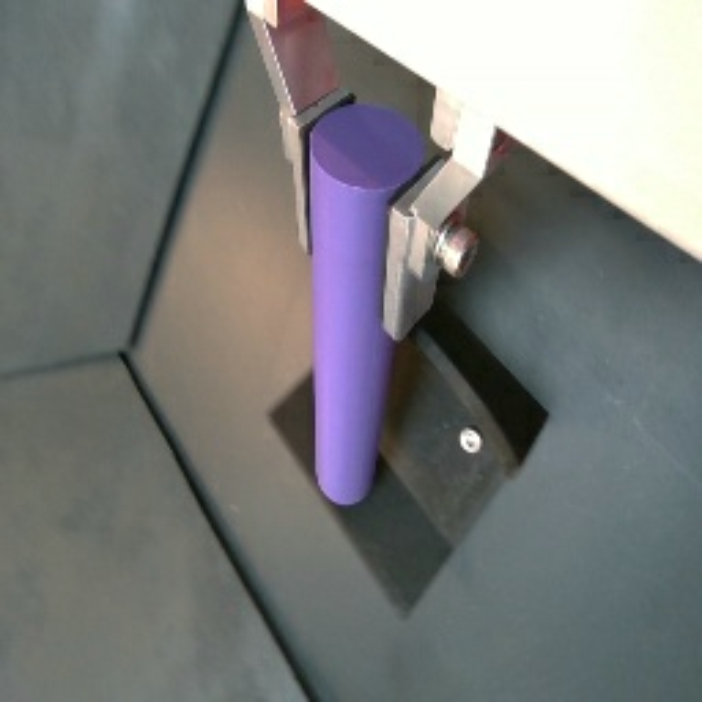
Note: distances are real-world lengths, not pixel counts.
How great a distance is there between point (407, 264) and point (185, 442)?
0.311 metres

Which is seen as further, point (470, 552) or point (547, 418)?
point (470, 552)

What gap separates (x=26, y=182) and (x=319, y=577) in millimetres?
324

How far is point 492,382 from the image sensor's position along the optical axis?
0.196 m

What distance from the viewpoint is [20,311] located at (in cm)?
37.8

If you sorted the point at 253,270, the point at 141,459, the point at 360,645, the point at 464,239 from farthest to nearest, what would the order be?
the point at 141,459 → the point at 253,270 → the point at 360,645 → the point at 464,239

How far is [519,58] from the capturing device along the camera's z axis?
0.211 ft

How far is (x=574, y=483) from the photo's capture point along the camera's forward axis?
0.211m

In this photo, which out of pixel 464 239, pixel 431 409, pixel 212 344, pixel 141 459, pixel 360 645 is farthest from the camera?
pixel 141 459

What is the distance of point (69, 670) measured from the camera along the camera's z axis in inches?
12.35

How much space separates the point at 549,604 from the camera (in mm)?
221

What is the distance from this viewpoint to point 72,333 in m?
0.389

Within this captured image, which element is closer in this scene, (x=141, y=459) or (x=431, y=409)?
(x=431, y=409)

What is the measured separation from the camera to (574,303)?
0.206 m

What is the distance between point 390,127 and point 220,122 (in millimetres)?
240

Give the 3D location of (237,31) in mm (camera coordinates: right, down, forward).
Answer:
(-77, -174, 309)

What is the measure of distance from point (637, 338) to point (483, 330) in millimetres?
69

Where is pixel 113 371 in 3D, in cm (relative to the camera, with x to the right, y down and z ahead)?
(-21.9, 1.5, 40.5)

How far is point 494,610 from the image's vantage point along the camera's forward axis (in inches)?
9.33

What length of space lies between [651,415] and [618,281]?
0.158ft

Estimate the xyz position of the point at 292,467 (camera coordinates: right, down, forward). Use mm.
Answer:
(-37, 63, 309)

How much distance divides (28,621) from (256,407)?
21.5cm

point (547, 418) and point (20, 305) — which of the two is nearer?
point (547, 418)
